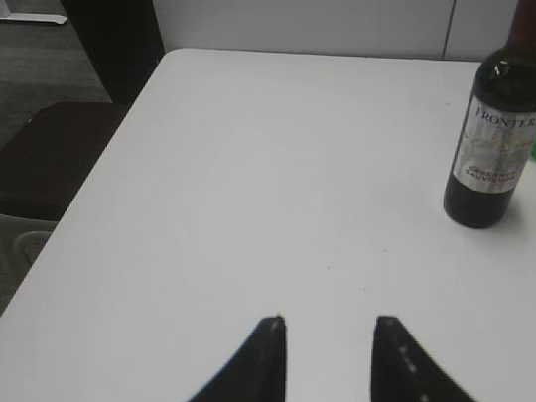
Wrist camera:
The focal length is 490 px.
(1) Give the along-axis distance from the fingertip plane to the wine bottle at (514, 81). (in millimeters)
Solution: 260 mm or so.
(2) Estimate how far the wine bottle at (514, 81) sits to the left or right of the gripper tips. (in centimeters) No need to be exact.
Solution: For the wine bottle at (514, 81): 13 cm right.
